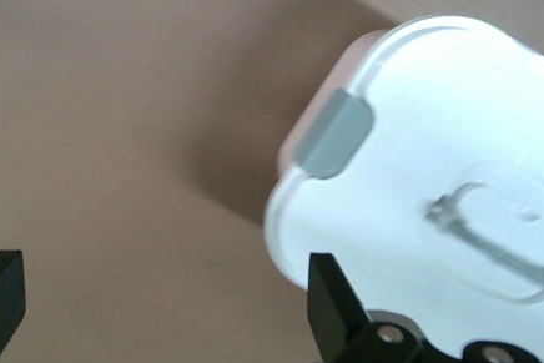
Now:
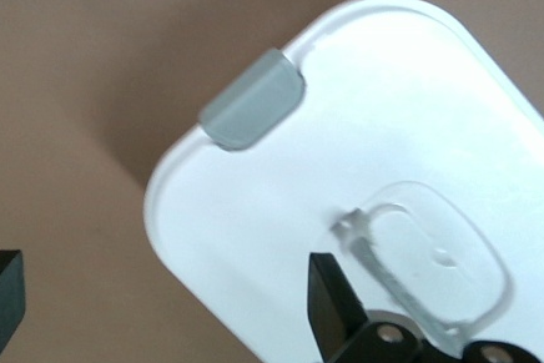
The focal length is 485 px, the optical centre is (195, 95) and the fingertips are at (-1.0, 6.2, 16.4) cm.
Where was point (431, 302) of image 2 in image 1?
[530, 253]
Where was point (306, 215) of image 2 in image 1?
[402, 211]
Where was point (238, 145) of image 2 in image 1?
[332, 172]
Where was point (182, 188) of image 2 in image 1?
[295, 218]
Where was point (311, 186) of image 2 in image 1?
[400, 187]
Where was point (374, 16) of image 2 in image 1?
[419, 39]
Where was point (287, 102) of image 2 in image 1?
[362, 128]
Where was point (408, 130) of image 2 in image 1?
[469, 121]
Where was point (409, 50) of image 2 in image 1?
[454, 57]
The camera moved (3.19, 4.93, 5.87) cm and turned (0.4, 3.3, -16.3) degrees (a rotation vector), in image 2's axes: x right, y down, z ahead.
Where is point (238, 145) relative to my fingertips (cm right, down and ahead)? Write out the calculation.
In image 1: (332, 172)
Lens distortion: small
Corrected for the turn = (332, 172) rotated by (-0.4, -3.3, 16.3) degrees = (276, 205)
Shift in y = 205 - 145 = 60 px
Pixels from centre = 205 - 95 = 110 px
Depth = (focal length * move down - pixels from centre * move ahead) / shift = (485 * 4.93 - 110 * 5.87) / 60 = (2391.05 - 645.7) / 60 = 1745.35 / 60 = 29.1 cm
Right of the camera = (x - centre x) * depth / focal length = (238 - 195) * 29.1 / 485 = 2.6 cm
Down from the camera = (y - centre y) * depth / focal length = (145 - 95) * 29.1 / 485 = 3.0 cm
From the fingertips = (right, down, depth) - fingertips = (2.6, 3.0, 29.1) - (-1.0, 6.2, 16.4) = (3.6, -3.2, 12.7) cm
Would closing now pinch that exact spot? no
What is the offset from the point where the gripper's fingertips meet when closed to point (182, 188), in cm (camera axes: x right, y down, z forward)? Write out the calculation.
In image 1: (295, 218)
Lens distortion: small
Corrected for the turn = (295, 218) rotated by (-0.4, -3.3, 16.3) degrees = (228, 240)
Shift in y = 240 - 188 = 52 px
Pixels from centre = 240 - 95 = 145 px
Depth = (focal length * move down - pixels from centre * move ahead) / shift = (485 * 4.93 - 145 * 5.87) / 52 = (2391.05 - 851.15) / 52 = 1539.9 / 52 = 29.6 cm
Right of the camera = (x - centre x) * depth / focal length = (182 - 195) * 29.6 / 485 = -0.8 cm
Down from the camera = (y - centre y) * depth / focal length = (188 - 95) * 29.6 / 485 = 5.7 cm
From the fingertips = (right, down, depth) - fingertips = (-0.8, 5.7, 29.6) - (-1.0, 6.2, 16.4) = (0.2, -0.5, 13.2) cm
Would closing now pinch that exact spot? no
